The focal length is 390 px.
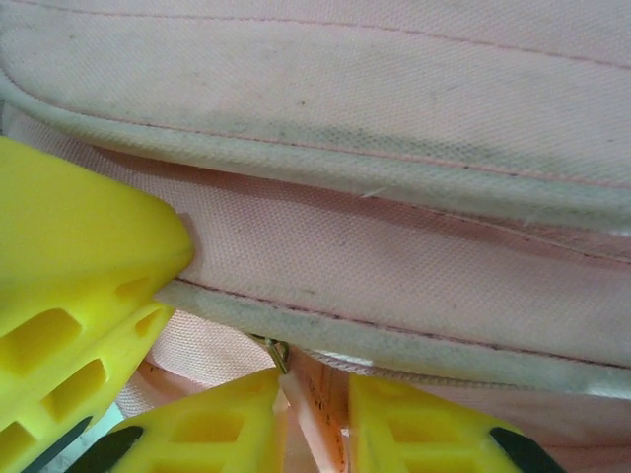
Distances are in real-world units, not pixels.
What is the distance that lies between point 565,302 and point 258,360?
0.242 feet

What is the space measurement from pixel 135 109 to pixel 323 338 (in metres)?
0.054

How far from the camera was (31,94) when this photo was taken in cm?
8.3

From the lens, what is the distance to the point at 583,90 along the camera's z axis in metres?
0.066

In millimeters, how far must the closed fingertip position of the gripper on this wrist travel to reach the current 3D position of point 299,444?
20

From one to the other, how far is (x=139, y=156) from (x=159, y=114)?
0.013 m

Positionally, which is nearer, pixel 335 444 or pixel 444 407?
pixel 444 407

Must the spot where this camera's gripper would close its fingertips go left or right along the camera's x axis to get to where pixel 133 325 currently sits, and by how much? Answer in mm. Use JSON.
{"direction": "left", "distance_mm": 33}

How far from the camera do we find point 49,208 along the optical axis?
0.183 feet

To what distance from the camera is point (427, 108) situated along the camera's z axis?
0.064 meters

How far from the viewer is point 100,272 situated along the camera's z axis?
2.09 inches

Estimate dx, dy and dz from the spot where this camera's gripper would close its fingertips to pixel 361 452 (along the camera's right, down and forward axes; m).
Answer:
(0.008, 0.003, -0.023)

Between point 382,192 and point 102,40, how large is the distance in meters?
0.071

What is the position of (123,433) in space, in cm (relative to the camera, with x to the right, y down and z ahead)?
(-3.1, 3.1, 6.2)

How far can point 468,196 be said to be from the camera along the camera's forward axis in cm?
6.2

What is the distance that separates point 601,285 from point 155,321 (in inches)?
3.17

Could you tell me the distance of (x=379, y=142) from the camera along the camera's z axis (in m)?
0.063

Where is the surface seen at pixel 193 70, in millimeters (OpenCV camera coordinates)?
(-23, -32, 74)

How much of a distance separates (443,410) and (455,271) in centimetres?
2.6

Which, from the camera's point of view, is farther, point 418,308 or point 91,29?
point 91,29

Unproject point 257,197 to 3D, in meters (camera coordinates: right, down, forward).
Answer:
(-0.011, -0.008, 0.073)

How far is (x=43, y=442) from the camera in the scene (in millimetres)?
64

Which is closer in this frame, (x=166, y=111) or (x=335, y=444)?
(x=166, y=111)

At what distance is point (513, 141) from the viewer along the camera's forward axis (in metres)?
0.063
